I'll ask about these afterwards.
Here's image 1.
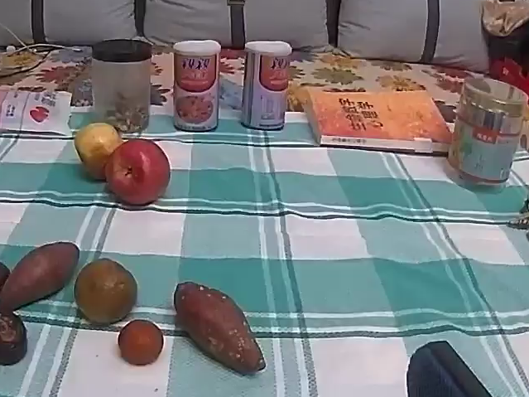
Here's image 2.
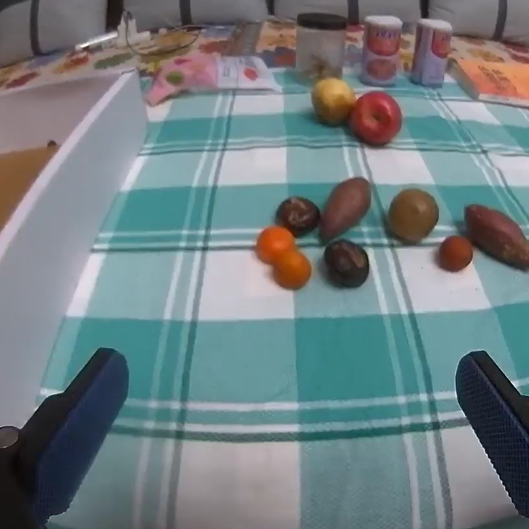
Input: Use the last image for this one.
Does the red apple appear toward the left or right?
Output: right
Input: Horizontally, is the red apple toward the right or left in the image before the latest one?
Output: left
